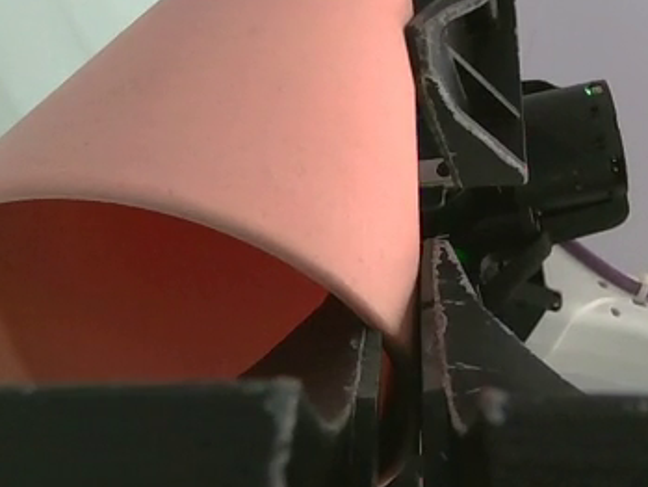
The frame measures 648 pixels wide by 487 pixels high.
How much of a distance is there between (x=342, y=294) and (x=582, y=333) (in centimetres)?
31.0

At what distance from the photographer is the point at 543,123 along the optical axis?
31.1cm

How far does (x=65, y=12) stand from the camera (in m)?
0.559

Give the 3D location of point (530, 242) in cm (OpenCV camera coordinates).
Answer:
(10.2, 0.0, 35.2)

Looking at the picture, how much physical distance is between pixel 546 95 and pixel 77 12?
40.3 cm

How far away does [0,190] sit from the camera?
0.098 metres

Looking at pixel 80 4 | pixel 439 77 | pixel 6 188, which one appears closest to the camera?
pixel 6 188

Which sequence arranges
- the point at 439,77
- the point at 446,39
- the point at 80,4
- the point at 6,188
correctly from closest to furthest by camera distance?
the point at 6,188 → the point at 439,77 → the point at 446,39 → the point at 80,4

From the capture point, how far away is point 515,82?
0.789ft

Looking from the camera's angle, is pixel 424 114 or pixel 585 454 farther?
pixel 424 114

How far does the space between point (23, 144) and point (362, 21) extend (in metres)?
0.077

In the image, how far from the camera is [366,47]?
0.482 ft

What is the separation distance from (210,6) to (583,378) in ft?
1.045

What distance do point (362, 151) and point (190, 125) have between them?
3.0 cm

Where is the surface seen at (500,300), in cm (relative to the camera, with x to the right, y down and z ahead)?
(8.8, 2.8, 35.8)

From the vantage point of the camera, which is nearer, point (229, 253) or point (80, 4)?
point (229, 253)

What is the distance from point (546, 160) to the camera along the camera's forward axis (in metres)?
0.315

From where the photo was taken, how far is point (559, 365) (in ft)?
1.251

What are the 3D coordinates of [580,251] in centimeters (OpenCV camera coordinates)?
(14.0, 0.5, 38.5)

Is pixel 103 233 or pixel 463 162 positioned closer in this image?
pixel 103 233

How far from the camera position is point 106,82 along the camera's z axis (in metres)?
0.116

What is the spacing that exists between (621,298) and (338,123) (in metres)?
0.307

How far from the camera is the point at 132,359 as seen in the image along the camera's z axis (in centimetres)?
15.2
